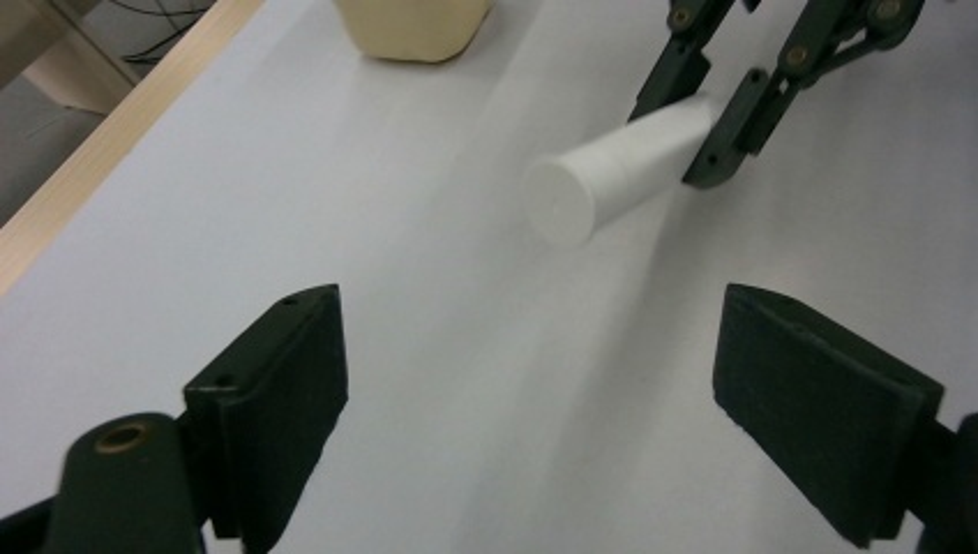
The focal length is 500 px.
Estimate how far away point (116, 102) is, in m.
1.660
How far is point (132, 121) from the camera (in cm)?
39.6
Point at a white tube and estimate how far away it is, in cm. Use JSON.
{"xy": [589, 183], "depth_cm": 15.2}
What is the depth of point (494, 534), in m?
0.178
